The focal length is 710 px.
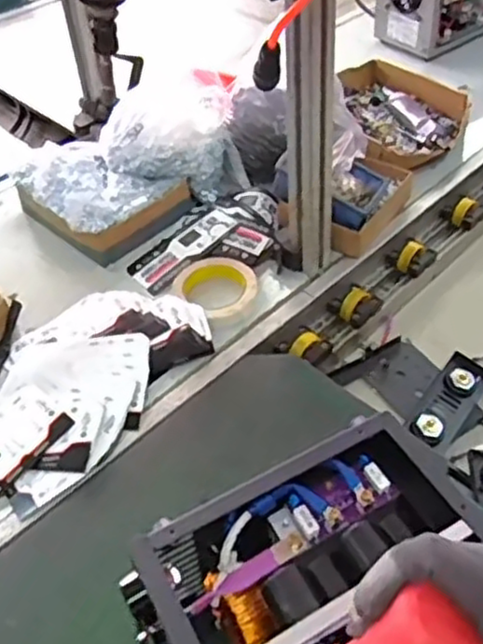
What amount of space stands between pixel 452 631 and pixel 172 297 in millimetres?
578

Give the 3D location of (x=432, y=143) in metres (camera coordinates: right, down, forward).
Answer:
(0.297, -0.279, 1.071)

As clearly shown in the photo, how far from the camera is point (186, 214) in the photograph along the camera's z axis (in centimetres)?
102.3

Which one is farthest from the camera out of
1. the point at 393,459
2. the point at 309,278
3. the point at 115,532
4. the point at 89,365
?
the point at 309,278

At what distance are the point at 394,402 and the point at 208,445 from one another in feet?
0.838

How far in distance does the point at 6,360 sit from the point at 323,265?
402 millimetres

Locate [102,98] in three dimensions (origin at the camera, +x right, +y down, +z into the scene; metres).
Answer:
(-0.215, -0.346, 1.076)

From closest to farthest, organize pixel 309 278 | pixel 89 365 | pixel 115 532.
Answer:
1. pixel 115 532
2. pixel 89 365
3. pixel 309 278

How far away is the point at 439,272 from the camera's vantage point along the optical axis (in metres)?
0.989

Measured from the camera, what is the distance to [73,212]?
0.926 m

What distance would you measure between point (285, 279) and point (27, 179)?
0.394 meters

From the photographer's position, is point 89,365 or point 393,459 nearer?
point 393,459

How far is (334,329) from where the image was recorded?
3.068 feet

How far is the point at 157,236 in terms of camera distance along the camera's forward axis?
98.9 cm

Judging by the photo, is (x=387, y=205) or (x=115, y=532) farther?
(x=387, y=205)

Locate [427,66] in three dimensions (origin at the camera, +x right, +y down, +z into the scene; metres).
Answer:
(0.363, -0.498, 1.325)

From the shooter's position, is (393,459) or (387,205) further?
(387,205)

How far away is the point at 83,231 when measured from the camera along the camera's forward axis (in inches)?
36.44

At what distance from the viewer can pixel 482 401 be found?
0.867 metres

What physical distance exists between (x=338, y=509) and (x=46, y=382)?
0.388m

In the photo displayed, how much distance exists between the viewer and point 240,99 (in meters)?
1.052

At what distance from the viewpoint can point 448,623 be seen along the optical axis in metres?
0.355

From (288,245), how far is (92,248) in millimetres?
255
